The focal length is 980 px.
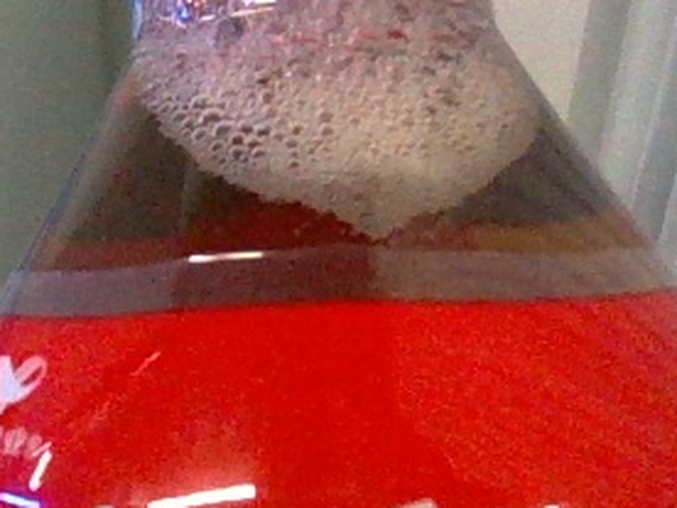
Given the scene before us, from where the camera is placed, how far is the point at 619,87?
0.710 m

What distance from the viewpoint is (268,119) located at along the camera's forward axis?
75 mm

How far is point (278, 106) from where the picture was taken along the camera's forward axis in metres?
0.075

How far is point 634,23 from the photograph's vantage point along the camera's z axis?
686mm
